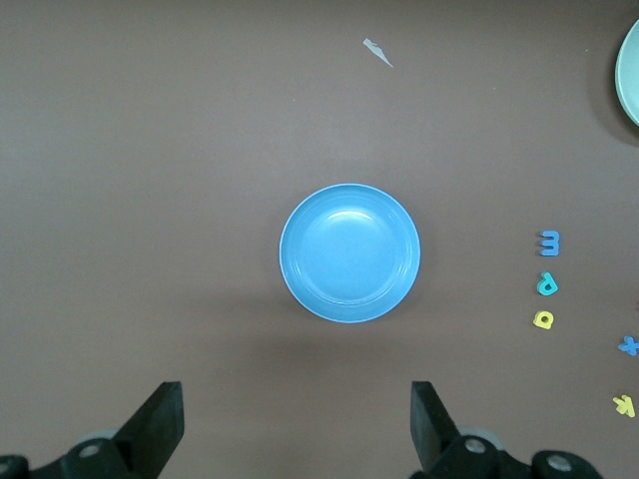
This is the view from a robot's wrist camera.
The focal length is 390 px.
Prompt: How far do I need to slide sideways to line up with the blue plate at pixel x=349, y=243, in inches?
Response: 1.9 in to the right.

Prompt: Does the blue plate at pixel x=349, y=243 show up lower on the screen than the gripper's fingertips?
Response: No.

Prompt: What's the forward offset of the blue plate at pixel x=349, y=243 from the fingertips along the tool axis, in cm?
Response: 39.9 cm.

